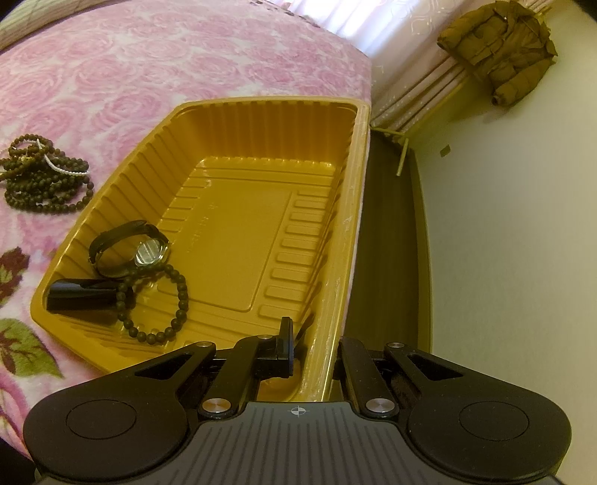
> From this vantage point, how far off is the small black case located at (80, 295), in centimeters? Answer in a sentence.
Judging by eye, the small black case located at (80, 295) is 15.4 centimetres from the camera.
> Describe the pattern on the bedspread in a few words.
pink floral print
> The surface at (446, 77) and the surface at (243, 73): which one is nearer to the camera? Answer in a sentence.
Comparing how far the surface at (446, 77) and the surface at (243, 73) are from the camera, the nearer is the surface at (243, 73).
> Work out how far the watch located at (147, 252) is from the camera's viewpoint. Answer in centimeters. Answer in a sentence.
From the viewpoint of this photo, the watch located at (147, 252) is 20.9 centimetres away.
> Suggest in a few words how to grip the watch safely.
gently by the strap, avoiding the face
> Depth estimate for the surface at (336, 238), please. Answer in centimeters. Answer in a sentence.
The camera's distance to the surface at (336, 238) comes out to 13.3 centimetres.
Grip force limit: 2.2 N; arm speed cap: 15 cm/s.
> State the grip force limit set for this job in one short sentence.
The grip force limit is 2.2 N.
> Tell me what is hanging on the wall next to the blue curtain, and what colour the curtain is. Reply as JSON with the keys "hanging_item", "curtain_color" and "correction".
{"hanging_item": "jacket", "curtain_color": "pale pink", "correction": "The curtain is pale pink, not blue."}
